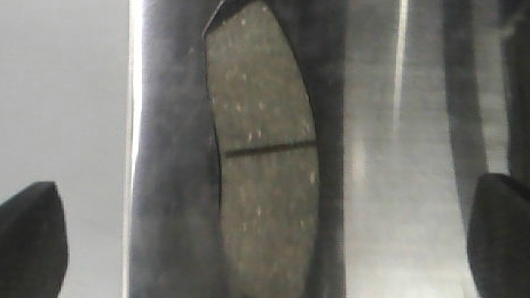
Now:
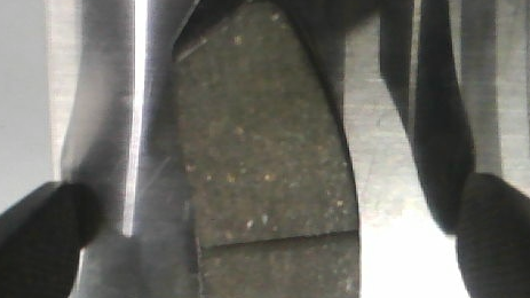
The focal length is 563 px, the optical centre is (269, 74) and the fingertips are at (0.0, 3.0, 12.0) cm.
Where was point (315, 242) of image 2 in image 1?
[290, 148]
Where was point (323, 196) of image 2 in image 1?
[294, 117]
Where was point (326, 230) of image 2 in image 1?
[297, 140]
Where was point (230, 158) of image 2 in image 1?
[238, 94]
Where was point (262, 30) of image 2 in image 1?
[257, 16]
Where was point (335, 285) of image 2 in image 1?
[304, 178]
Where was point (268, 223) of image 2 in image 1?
[261, 136]
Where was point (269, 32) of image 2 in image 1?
[261, 17]
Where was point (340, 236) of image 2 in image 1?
[306, 144]
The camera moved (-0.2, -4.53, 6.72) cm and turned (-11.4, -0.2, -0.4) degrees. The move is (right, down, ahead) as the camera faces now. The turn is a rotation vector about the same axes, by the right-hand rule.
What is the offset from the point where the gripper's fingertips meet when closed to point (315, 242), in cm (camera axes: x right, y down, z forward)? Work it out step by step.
Same point in image 1: (290, 148)
Lens distortion: small
Without the rotation = (290, 148) rotated by (11.4, 0.2, 0.4) degrees = (292, 36)
Disparity in y = 36 − 242 = -206 px
Pixels from centre = 36 − 74 = -38 px
Depth = (focal length × move down − pixels from centre × move ahead) ÷ disparity = (563 × (-4.53) − (-38) × 6.72) ÷ (-206) = (-2550.39 − (-255.36)) ÷ (-206) = -2295.03 ÷ (-206) = 11.1 cm
Right of the camera = (x − centre x) × depth ÷ focal length = (315 − 269) × 11.1 ÷ 563 = 0.9 cm
Down from the camera = (y − centre y) × depth ÷ focal length = (242 − 74) × 11.1 ÷ 563 = 3.3 cm
Offset = (right, down, depth) − fingertips = (0.9, 3.3, 11.1) − (0.0, 3.0, 12.0) = (0.9, 0.3, -0.9) cm
Would closing now pinch that exact spot? yes
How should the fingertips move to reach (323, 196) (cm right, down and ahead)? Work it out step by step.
Same point in image 1: (294, 117)
Lens distortion: small
Without the rotation = (294, 117) rotated by (11.4, 0.2, 0.4) degrees = (296, 5)
Disparity in y = 5 − 196 = -191 px
Pixels from centre = 5 − 74 = -69 px
Depth = (focal length × move down − pixels from centre × move ahead) ÷ disparity = (563 × (-4.53) − (-69) × 6.72) ÷ (-191) = (-2550.39 − (-463.68)) ÷ (-191) = -2086.71 ÷ (-191) = 10.9 cm
Right of the camera = (x − centre x) × depth ÷ focal length = (323 − 269) × 10.9 ÷ 563 = 1.0 cm
Down from the camera = (y − centre y) × depth ÷ focal length = (196 − 74) × 10.9 ÷ 563 = 2.4 cm
Offset = (right, down, depth) − fingertips = (1.0, 2.4, 10.9) − (0.0, 3.0, 12.0) = (1.0, -0.6, -1.1) cm
Would closing now pinch that exact spot? maybe
